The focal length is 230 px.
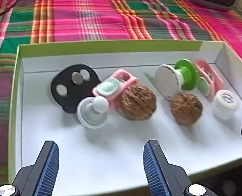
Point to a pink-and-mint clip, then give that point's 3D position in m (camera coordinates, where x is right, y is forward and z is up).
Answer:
[114, 85], at (-0.006, 0.194, 0.010)

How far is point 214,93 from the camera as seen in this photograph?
23.7cm

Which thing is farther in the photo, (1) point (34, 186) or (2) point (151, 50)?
(2) point (151, 50)

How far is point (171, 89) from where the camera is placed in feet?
0.694

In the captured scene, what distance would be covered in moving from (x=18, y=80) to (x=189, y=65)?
16.1cm

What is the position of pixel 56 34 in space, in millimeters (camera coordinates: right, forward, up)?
(-81, 273, 81)

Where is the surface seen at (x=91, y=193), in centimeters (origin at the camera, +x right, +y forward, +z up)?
(-1.5, 11.3, -5.1)

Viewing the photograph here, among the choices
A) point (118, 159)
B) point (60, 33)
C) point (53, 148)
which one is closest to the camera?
point (53, 148)

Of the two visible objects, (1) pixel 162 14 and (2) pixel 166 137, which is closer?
(2) pixel 166 137

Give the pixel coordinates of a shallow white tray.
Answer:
(17, 103)

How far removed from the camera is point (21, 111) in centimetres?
18.2

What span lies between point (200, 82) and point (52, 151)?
183 mm

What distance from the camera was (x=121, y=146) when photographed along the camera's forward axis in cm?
17.9

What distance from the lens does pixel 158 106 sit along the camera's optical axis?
0.707ft

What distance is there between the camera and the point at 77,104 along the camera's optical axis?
0.600ft

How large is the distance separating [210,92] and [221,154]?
69mm

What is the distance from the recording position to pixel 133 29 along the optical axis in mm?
311

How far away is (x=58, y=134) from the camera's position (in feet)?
0.579

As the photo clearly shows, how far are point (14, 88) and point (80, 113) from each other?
5.6cm
